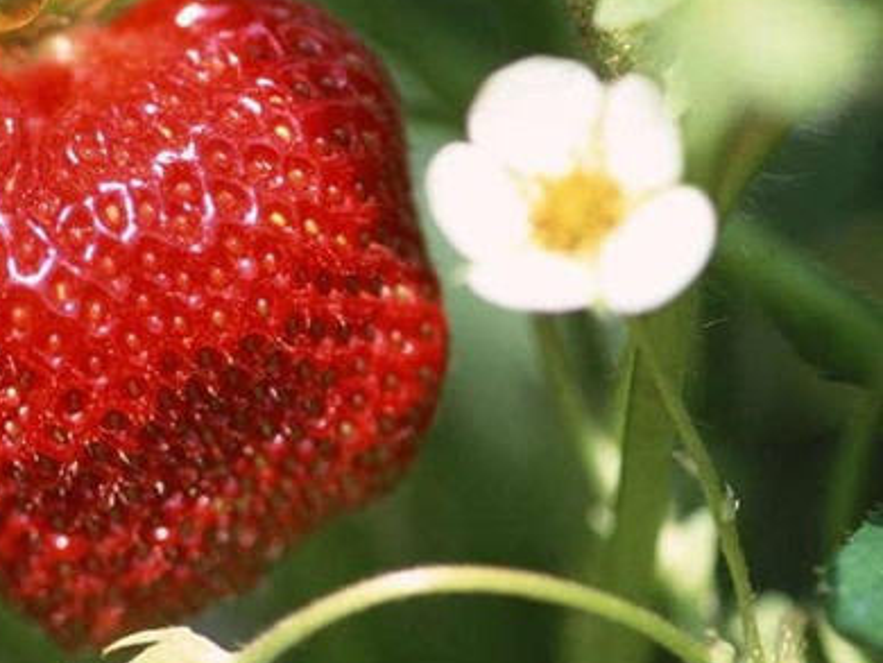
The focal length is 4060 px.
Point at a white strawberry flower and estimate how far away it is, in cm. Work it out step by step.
Position in the image: (571, 193)
Endpoints: (467, 134), (705, 265)
Apparent size = sqrt((705 - 467)^2 + (265 - 134)^2) = 272 px
Real size ≈ 1.6 cm
Depth = focal length * real size / apparent size = 4060 * 1.6 / 272 = 23.9 cm
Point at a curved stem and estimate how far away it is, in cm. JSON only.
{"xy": [494, 587], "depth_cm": 23.7}
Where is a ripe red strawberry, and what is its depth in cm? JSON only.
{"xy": [105, 290], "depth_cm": 25.7}
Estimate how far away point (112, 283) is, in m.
0.26
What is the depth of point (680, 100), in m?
0.24
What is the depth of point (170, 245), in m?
0.26
